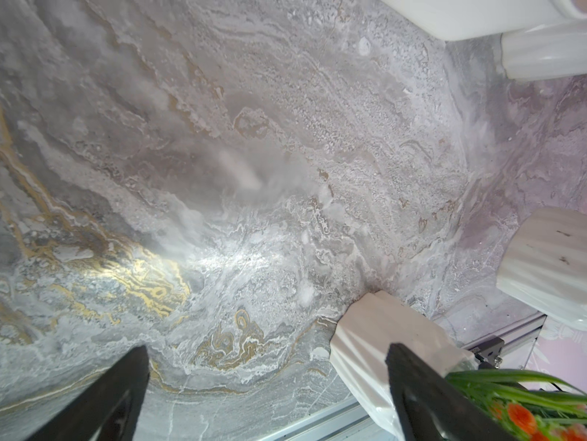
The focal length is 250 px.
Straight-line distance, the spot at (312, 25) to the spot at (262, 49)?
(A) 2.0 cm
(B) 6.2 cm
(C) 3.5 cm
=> C
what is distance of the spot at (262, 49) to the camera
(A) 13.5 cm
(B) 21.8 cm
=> A
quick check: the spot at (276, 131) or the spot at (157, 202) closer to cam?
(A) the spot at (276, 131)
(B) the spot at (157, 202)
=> B
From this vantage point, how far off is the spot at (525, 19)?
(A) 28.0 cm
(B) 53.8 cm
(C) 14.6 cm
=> C
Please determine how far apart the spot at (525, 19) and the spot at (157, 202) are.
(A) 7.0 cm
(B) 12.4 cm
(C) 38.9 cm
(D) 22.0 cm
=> D
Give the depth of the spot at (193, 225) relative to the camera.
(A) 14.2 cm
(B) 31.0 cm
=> A
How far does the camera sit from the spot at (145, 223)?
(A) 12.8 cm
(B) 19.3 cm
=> A
